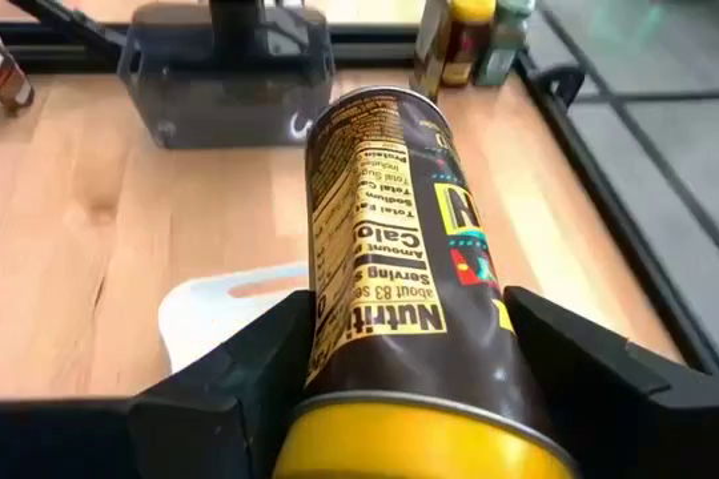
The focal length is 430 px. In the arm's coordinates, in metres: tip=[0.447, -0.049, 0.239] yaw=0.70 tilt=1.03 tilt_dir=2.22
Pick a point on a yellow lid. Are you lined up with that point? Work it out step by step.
Yellow lid: at (365, 439)
Where the gripper would land if lowered straight down: (400, 309)
Error right in the image ~ -0.012 m
Error up in the image ~ -0.039 m
Image right, in the arm's axes = (cos(yaw), sin(yaw)) = (cos(0.70), sin(0.70)) = (0.765, 0.644)
Image up, in the arm's axes = (-sin(yaw), cos(yaw)) = (-0.644, 0.765)
Move = error right * image right + error up * image up = -0.012 * (0.765, 0.644) + (-0.039) * (-0.644, 0.765) = (0.016, -0.038) m
Target = tip + move = (0.447, -0.049) + (0.016, -0.038) = (0.463, -0.087) m
Length of the move = sqrt(0.016**2 + (-0.038)**2) = 0.041 m
Lined up (within 0.02 m)? 0.041 >= 0.02, so no
